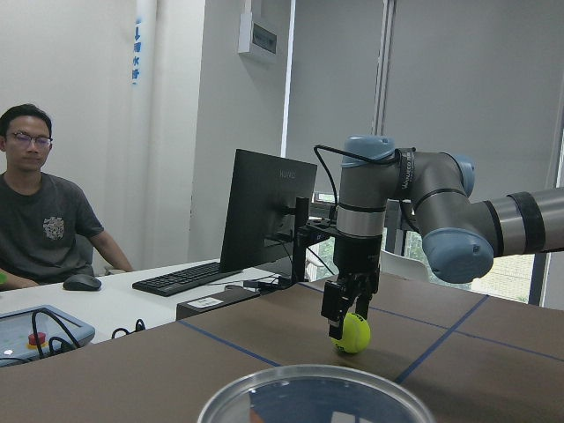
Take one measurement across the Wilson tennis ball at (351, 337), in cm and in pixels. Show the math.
Physical span ≈ 6.3 cm
Edge pixels: (344, 350), (363, 318)
Span in the image = √((363 − 344)² + (350 − 318)²) = 37 px
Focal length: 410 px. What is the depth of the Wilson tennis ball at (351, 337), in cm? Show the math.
Depth = focal length × physical span / span in the image = 410 × 6.3 / 37 = 69.8 cm
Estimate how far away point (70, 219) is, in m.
1.80
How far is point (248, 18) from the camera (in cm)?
252.9
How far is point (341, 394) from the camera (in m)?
0.56
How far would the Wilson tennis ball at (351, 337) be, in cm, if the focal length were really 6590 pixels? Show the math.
Depth = focal length × physical span / span in the image = 6590 × 6.3 / 37 = 1122.1 cm
